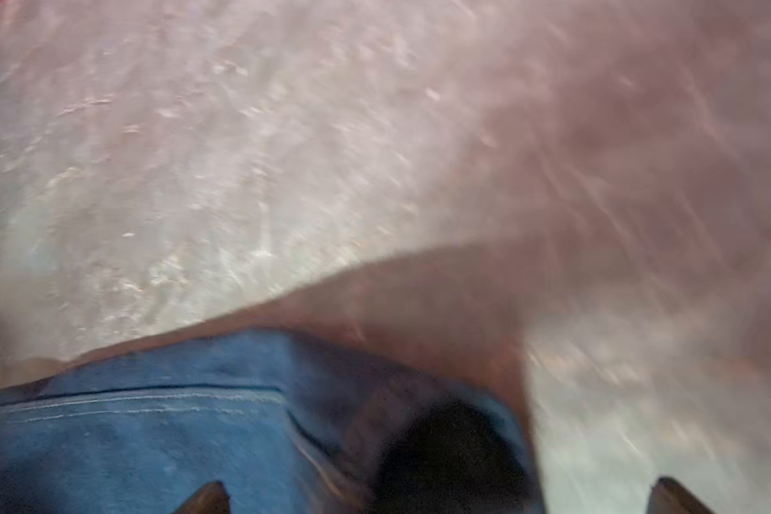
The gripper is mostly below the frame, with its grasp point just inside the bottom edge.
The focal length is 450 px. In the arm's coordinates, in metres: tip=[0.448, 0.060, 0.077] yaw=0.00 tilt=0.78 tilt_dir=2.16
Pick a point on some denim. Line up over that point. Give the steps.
Denim: pixel (44, 476)
Spot straight below the gripper: (510, 447)
Gap right in the image ~ -0.267 m
Gap up in the image ~ -0.041 m
Image right, in the arm's axes = (cos(yaw), sin(yaw)) = (cos(0.00), sin(0.00)) = (1.000, 0.000)
Image up, in the arm's axes = (-sin(yaw), cos(yaw)) = (0.000, 1.000)
Move = gap right * image right + gap up * image up = -0.267 * (1.000, 0.000) + (-0.041) * (0.000, 1.000) = (-0.267, -0.041) m
Target = tip + move = (0.448, 0.060) + (-0.267, -0.041) = (0.181, 0.019) m
Distance to move = sqrt((-0.267)**2 + (-0.041)**2) = 0.270 m
Lined up to begin with (within 0.02 m)? 0.270 >= 0.02, so no
